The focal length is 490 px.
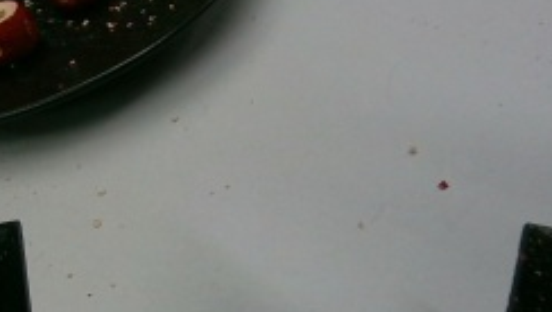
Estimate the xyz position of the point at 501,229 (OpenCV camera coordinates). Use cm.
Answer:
(5.8, 2.0, 13.4)

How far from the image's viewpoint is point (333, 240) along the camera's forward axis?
0.139 meters

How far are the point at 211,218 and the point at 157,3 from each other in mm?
116

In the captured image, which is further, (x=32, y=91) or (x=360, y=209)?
(x=32, y=91)

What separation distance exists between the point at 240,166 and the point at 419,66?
73 mm

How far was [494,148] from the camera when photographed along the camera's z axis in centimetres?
15.2

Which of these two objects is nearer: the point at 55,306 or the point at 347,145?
the point at 55,306

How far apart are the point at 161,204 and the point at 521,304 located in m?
0.106

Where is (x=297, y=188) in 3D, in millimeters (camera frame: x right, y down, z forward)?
(6, 10, 153)

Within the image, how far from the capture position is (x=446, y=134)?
0.159m

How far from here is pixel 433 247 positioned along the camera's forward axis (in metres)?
0.133

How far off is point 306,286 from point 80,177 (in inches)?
3.67

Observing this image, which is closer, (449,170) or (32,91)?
(449,170)

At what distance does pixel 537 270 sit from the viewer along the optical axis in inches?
3.33

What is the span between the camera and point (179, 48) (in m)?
0.215

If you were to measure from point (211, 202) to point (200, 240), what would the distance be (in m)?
0.015

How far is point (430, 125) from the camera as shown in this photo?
0.532 feet

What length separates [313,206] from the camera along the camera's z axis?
5.81 inches

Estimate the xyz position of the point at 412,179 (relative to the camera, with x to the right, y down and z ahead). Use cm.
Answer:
(4.0, 0.7, 14.9)

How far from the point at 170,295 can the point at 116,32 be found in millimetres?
127

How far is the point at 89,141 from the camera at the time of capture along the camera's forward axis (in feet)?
0.604

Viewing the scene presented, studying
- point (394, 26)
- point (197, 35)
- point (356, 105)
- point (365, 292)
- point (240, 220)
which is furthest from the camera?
point (197, 35)

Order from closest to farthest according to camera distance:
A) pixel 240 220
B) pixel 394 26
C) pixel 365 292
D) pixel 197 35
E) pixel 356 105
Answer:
pixel 365 292, pixel 240 220, pixel 356 105, pixel 394 26, pixel 197 35
